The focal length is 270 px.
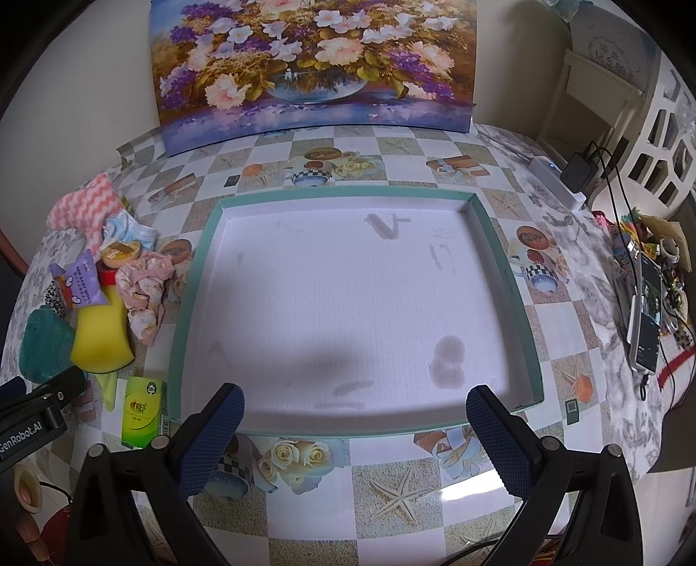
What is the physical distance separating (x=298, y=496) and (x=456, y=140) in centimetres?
52.9

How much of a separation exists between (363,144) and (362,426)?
37.7 cm

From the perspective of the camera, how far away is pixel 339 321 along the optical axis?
222 millimetres

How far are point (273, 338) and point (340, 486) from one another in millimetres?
130

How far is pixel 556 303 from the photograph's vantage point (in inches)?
9.23

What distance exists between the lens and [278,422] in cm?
18.5

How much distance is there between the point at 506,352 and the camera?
20.8 cm

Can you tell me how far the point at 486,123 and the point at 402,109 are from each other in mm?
232

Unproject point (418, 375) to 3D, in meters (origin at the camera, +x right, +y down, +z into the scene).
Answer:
(0.052, 0.055, 0.202)

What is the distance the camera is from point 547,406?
0.608 feet

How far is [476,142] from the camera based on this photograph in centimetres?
37.7

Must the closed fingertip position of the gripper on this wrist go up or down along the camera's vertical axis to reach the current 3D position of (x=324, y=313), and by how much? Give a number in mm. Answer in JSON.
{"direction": "up", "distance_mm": 31}

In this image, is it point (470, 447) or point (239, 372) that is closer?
point (470, 447)

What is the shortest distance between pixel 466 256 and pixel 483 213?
2.15 inches

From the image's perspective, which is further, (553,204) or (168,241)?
(553,204)

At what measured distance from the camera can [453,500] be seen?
155 millimetres

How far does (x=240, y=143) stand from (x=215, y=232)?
0.797 feet

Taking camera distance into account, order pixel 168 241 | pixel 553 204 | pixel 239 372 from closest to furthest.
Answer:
pixel 239 372
pixel 168 241
pixel 553 204

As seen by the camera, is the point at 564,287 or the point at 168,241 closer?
the point at 564,287

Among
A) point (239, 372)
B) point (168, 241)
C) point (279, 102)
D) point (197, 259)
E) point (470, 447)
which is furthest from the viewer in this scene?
point (279, 102)

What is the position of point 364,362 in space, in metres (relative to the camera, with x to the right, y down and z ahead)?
(0.010, 0.044, 0.207)

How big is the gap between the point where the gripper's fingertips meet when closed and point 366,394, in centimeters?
7.4

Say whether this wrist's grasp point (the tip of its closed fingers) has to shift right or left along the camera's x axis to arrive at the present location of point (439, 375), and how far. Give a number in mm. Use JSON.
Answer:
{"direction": "right", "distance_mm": 68}

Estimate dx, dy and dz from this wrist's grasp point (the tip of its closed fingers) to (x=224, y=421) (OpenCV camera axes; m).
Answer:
(-0.048, 0.005, -0.047)

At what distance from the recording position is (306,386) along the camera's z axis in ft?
0.649

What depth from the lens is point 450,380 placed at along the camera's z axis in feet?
0.655

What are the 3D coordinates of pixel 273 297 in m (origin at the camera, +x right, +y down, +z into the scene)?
(-0.070, -0.008, 0.232)
